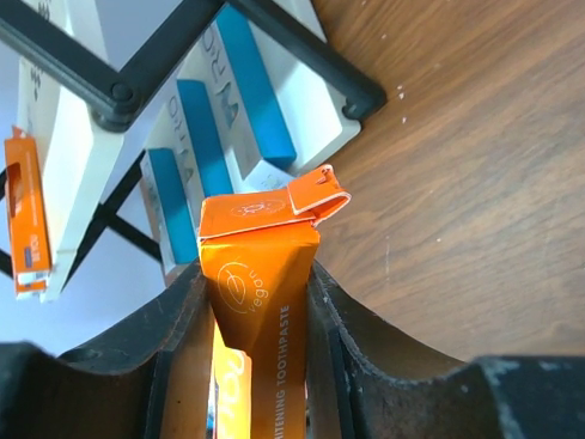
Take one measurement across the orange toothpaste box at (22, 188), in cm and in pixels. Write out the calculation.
True span ≈ 19.6 cm
Edges: (15, 128), (35, 291)
Apparent span = √((35 − 15)² + (291 − 128)²) = 164 px
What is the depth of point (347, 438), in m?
0.061
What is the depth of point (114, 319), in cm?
87.5
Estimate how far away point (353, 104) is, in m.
0.382
